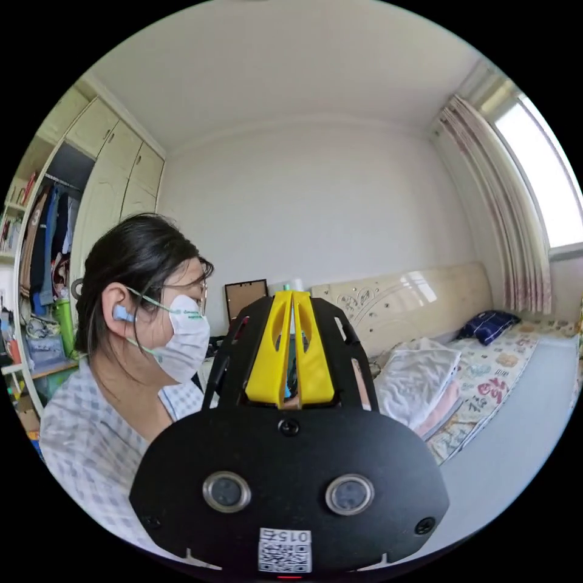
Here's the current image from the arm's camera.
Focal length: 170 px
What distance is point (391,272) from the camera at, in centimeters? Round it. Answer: 217 centimeters
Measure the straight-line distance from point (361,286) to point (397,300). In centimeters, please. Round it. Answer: 59 centimeters
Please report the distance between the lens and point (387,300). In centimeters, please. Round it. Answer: 216 centimeters
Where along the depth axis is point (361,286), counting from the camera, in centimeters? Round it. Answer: 218 centimeters
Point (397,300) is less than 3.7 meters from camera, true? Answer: yes
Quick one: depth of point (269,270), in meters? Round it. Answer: 2.21 meters
